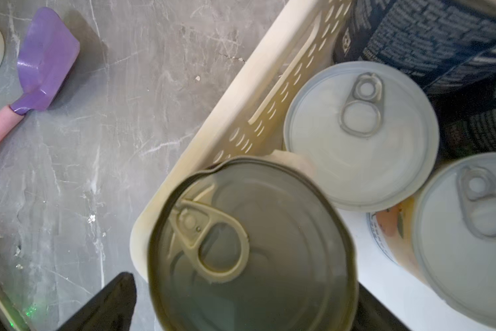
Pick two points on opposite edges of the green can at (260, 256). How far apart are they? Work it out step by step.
Actual size ≈ 7.4 cm
Edges: (148, 256), (354, 256)
Apparent size = 354 - 148 = 206 px
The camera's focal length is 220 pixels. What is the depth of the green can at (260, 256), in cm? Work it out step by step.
Depth = focal length * actual size / apparent size = 220 * 7.4 / 206 = 7.9 cm
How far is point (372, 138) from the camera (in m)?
0.119
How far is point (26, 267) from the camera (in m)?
0.233
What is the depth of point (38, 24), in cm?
22.3
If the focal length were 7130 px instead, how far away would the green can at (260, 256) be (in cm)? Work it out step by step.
Depth = focal length * actual size / apparent size = 7130 * 7.4 / 206 = 256.1 cm
